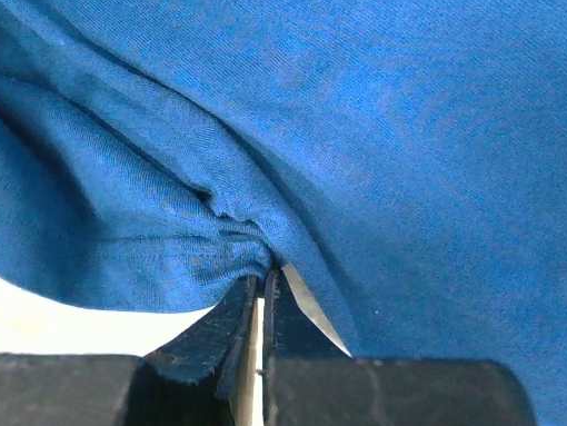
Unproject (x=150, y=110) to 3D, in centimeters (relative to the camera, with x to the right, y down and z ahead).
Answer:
(-4.2, -3.3, 13.9)

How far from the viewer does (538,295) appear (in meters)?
0.127

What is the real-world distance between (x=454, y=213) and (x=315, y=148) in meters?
0.043

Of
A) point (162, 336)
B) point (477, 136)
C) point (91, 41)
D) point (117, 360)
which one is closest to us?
point (117, 360)

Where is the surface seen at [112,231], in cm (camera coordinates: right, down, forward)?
(-6.1, 0.7, 15.6)

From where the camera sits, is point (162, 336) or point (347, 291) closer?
point (347, 291)

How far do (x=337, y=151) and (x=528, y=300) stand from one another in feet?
0.236

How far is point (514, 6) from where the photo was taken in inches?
3.77

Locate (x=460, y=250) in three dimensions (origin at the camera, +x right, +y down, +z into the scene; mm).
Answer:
(52, 11, 129)

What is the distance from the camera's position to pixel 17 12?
0.443ft

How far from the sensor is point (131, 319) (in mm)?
189

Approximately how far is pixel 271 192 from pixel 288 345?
0.212 ft

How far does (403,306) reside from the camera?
0.145m

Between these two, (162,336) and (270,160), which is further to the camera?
(162,336)

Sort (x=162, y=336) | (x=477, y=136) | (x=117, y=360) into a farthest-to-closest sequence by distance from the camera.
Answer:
(x=162, y=336) → (x=477, y=136) → (x=117, y=360)

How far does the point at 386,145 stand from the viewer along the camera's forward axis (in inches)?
4.76

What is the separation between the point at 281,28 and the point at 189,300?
0.092m

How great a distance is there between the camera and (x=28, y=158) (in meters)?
0.147

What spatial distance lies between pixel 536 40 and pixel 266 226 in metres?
0.086

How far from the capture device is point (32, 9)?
0.439 feet

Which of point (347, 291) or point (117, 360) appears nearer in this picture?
point (117, 360)

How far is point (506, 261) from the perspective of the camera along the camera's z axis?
0.126m

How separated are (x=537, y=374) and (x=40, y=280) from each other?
16.9cm
